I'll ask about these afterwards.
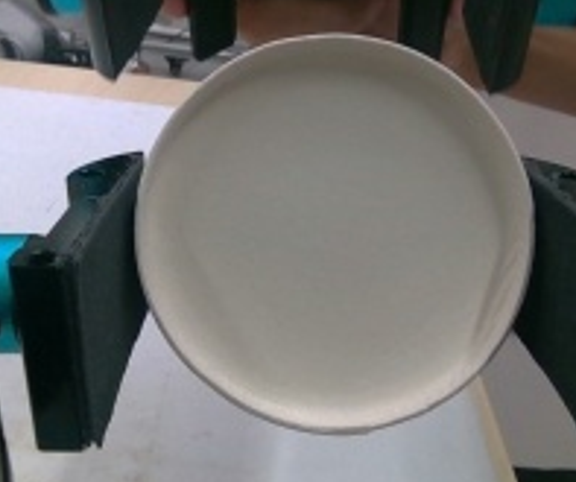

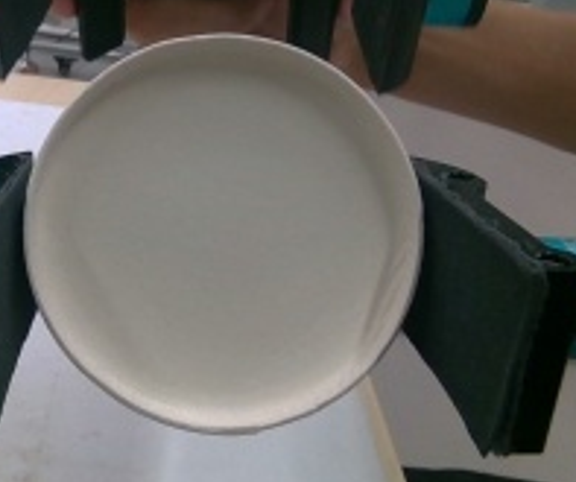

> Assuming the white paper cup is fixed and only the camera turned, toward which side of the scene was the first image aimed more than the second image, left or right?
Left.
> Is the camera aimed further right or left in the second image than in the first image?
Right.
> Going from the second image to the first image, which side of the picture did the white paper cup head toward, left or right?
Right.
